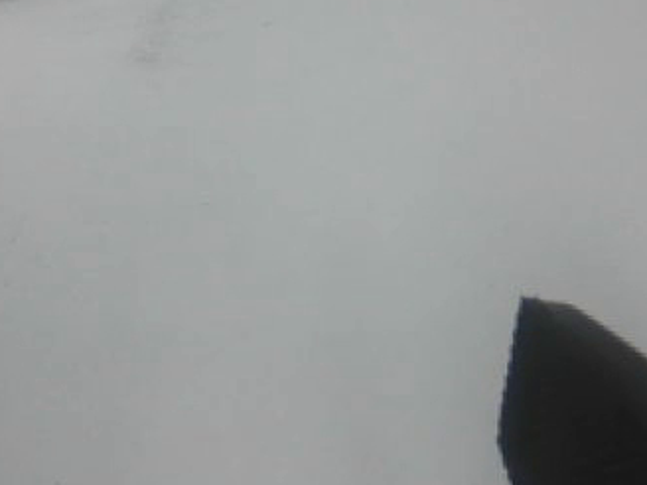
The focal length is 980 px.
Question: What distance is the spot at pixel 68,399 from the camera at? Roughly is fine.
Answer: 38 cm

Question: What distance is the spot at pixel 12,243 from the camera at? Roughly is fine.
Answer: 42 cm

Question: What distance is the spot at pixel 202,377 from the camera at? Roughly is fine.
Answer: 39 cm

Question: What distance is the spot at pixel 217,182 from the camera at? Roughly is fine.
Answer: 45 cm

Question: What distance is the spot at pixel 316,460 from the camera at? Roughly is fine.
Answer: 38 cm

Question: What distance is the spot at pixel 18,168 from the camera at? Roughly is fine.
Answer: 45 cm

